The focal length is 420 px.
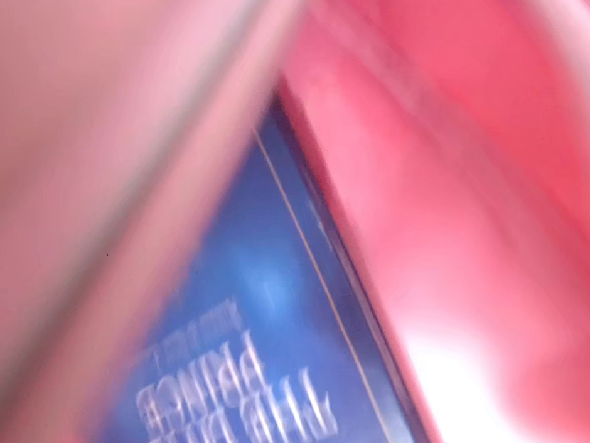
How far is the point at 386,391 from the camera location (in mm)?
107

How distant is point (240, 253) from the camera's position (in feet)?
0.42

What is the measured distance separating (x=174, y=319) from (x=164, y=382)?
0.02 m

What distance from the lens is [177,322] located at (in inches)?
5.53

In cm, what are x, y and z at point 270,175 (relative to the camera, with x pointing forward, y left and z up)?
(12.4, 0.6, 1.1)

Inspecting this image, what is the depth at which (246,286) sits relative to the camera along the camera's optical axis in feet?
0.42

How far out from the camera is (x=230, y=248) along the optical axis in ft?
0.43

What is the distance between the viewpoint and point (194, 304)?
13.8cm

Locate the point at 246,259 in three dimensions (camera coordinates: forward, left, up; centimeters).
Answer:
(12.8, 1.3, -1.1)

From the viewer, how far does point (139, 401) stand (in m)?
0.15

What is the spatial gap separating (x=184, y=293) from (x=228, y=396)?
0.110 ft

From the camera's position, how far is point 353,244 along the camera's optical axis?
0.385 feet

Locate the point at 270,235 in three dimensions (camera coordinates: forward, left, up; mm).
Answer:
(124, 6, -4)

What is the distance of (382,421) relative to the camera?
10.7cm
